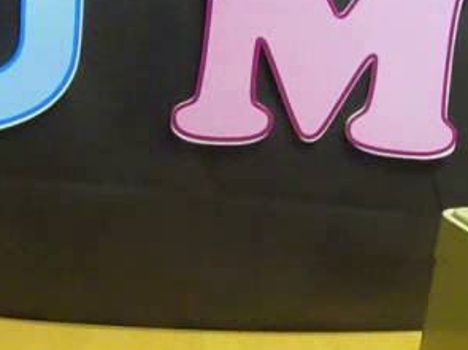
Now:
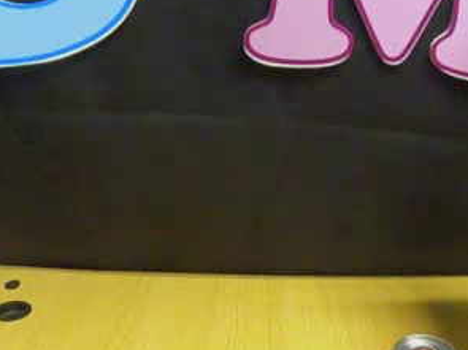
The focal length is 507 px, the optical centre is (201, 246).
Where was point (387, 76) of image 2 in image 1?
[304, 152]
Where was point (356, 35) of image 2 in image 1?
[275, 114]
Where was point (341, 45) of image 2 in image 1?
[261, 123]
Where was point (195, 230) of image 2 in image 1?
[123, 287]
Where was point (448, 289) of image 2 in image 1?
[357, 345]
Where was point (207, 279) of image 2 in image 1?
[133, 331]
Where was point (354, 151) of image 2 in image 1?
[270, 218]
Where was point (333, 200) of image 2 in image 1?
[251, 262]
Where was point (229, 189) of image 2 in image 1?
[154, 250]
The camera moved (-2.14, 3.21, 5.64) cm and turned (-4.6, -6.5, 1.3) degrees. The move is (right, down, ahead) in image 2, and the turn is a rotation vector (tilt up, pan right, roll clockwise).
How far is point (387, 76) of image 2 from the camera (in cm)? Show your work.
Match in image 1: (304, 152)
Lens distortion: too large to triangulate
Estimated depth ≈ 51.9 cm
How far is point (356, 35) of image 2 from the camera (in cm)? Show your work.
Match in image 1: (275, 114)
Lens distortion: too large to triangulate
Estimated depth ≈ 49.7 cm
